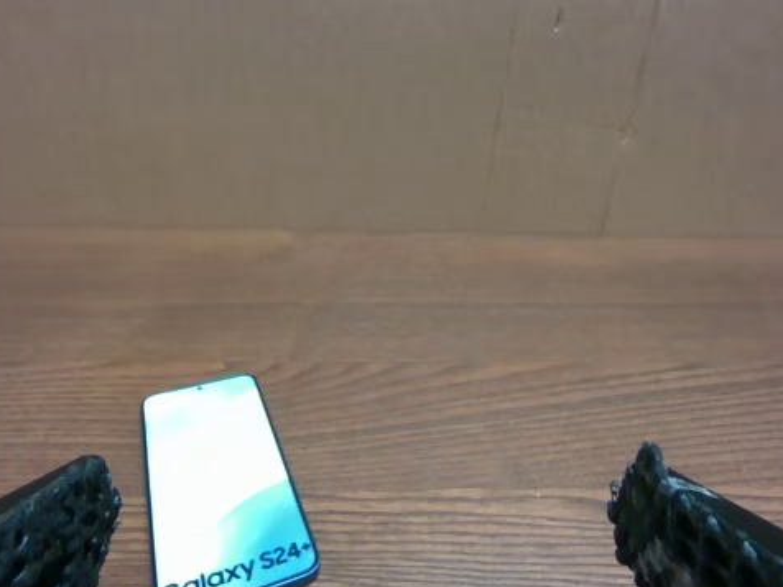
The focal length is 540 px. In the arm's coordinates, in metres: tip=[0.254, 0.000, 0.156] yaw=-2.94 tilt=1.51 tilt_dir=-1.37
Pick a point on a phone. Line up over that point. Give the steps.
Phone: at (234, 545)
Where the gripper would land: below the image
Gap right in the image ≈ -0.059 m
Gap up in the image ≈ 0.099 m
Image right, in the arm's axes = (cos(yaw), sin(yaw)) = (cos(-2.94), sin(-2.94)) = (-0.980, -0.200)
Image up, in the arm's axes = (-sin(yaw), cos(yaw)) = (0.200, -0.980)
Move = gap right × image right + gap up × image up = -0.059 × (-0.980, -0.200) + 0.099 × (0.200, -0.980) = (0.078, -0.085) m
New position = tip + move = (0.254, 0.000) + (0.078, -0.085) = (0.332, -0.085) m
Distance to move = √(0.078² + (-0.085)²) = 0.115 m
Lined up before moving (within 0.02 m)? 0.115 ≥ 0.02, so no
